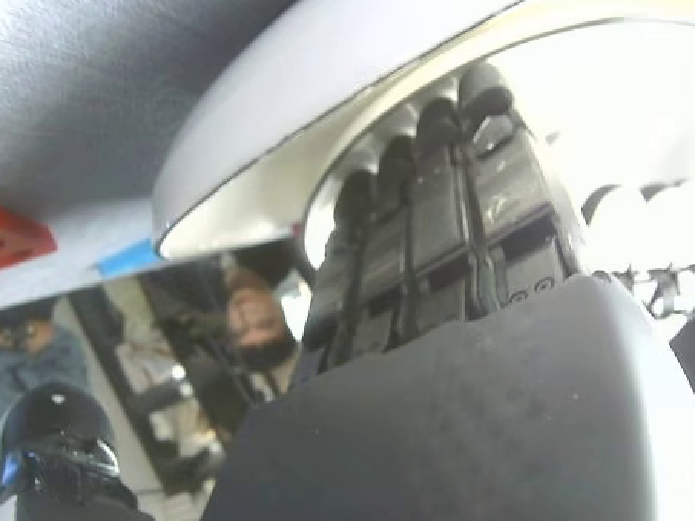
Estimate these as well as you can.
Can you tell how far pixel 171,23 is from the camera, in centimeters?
That's 8.5 cm.
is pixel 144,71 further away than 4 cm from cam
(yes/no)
Yes
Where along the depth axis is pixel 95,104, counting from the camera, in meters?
Depth: 0.099 m.
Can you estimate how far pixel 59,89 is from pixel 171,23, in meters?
About 0.024 m apart.
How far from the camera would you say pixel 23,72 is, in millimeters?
Roughly 79 mm from the viewpoint.
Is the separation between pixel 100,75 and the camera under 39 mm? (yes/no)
No
